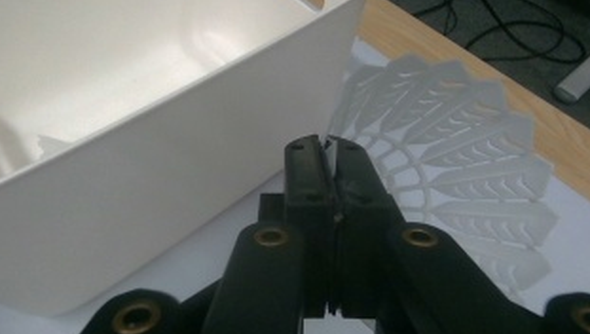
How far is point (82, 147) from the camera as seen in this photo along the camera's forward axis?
14.1 centimetres

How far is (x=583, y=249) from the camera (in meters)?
0.301

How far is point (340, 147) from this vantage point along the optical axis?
0.114 meters

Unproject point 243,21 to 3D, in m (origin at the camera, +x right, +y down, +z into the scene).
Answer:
(-0.043, -0.122, 0.341)

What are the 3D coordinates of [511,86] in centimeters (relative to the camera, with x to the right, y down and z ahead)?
(21.4, -8.0, 41.3)

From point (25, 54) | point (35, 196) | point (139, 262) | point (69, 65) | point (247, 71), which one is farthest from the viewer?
point (69, 65)

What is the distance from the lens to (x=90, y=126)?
32.0 cm

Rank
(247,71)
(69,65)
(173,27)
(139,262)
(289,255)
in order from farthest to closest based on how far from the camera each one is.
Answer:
(173,27), (69,65), (139,262), (247,71), (289,255)

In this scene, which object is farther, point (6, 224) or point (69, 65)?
point (69, 65)

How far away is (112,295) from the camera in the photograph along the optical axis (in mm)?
255

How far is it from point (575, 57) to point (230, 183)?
5.041ft

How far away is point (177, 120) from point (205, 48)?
22.0cm

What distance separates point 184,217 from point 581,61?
5.136 feet

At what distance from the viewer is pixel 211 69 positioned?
36.1 cm

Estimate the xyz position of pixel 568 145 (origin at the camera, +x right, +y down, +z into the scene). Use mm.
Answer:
(246, -20, 379)

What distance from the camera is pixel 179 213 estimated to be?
236 millimetres

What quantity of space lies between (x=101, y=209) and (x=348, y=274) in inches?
5.43

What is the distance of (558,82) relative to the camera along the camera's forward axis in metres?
1.315

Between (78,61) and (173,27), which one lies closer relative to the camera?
(78,61)

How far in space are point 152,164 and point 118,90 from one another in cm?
19.1

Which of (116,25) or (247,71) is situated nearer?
(247,71)

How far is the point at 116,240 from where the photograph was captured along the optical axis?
0.689 ft

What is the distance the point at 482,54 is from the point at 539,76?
0.609 ft
